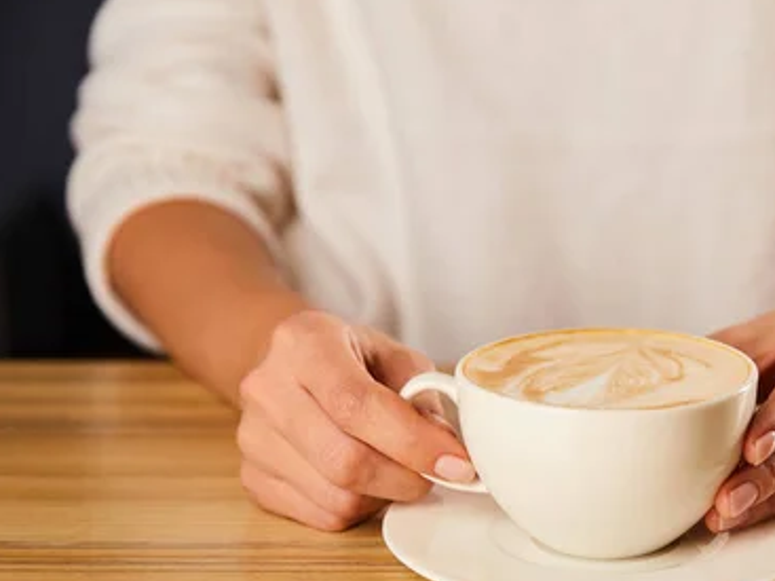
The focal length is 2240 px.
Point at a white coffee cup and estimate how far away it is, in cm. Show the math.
Pixel: (596, 463)
Edge pixels: (402, 396), (731, 472)
Apparent span = √((731 − 402)² + (472 − 396)²) = 338 px
Real span ≈ 11.8 cm
Depth = focal length × real span ÷ apparent span = 2240 × 11.8 ÷ 338 = 78.2 cm
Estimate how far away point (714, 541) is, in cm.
82.4
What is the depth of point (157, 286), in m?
1.084
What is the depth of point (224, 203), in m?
1.155
